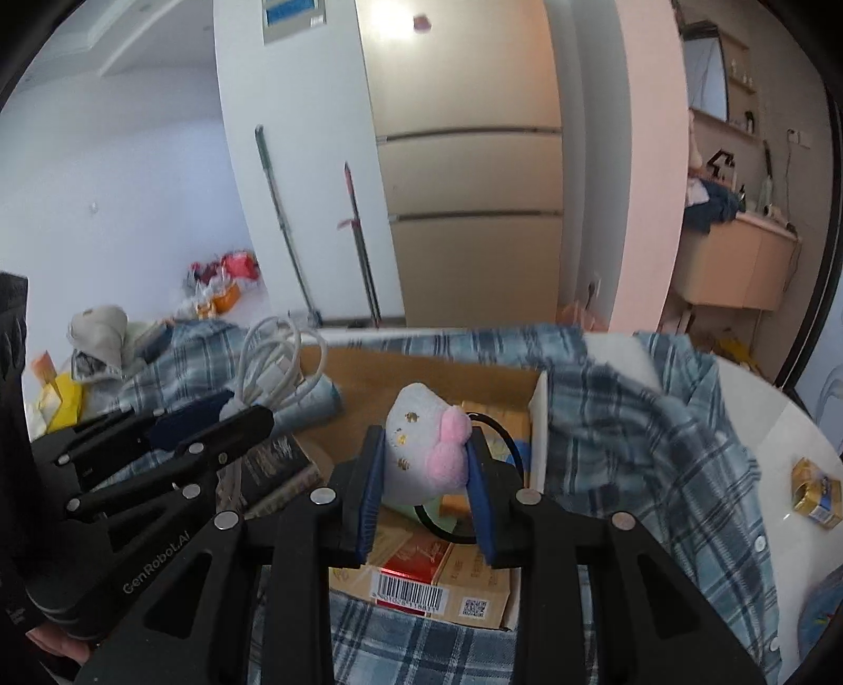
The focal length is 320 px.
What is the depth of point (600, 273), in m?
1.142
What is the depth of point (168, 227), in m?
1.999
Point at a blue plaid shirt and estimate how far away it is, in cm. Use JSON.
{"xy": [633, 422], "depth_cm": 20.0}
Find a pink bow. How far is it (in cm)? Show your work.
Position in the image: (449, 458)
Edges: (445, 490), (452, 405)
Span in the image = √((452 − 445)² + (490 − 405)²) = 85 px
Real span ≈ 2.9 cm
Depth = focal length × real span / span in the image = 320 × 2.9 / 85 = 10.9 cm
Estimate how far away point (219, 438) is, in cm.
11.9
